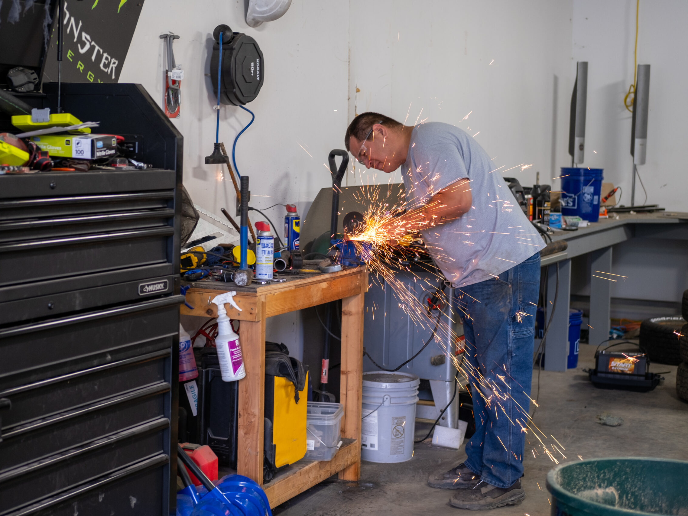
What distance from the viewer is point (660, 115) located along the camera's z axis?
20.3 feet

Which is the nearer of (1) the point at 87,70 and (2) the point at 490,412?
(1) the point at 87,70

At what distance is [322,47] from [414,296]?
3.98ft

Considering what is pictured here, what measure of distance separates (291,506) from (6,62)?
1711mm

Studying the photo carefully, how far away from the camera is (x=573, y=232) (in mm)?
4572

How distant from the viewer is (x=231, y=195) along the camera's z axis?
9.72ft

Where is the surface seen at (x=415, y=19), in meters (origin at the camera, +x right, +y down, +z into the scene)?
(0.40, -1.34, 4.18)

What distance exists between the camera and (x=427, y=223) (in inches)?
102

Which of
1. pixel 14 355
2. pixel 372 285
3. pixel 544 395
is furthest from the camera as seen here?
pixel 544 395

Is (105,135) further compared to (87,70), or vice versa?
(87,70)

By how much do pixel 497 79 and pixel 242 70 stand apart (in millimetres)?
2857

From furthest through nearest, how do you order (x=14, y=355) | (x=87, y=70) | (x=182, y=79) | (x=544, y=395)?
(x=544, y=395) > (x=182, y=79) > (x=87, y=70) > (x=14, y=355)

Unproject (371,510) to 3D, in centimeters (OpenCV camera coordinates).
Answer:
(10, 89, 262)

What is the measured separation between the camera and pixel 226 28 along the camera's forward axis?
8.98 ft

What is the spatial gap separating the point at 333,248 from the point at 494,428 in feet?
3.00

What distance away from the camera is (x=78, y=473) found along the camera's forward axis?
1.67 metres

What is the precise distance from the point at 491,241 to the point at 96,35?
56.6 inches

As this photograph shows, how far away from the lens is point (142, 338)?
179 centimetres

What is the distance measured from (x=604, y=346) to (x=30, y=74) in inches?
177

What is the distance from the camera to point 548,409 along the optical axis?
3.88 metres

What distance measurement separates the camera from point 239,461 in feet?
7.54

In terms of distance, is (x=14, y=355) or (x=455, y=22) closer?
(x=14, y=355)

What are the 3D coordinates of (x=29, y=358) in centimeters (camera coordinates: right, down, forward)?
(-65, 21, 154)
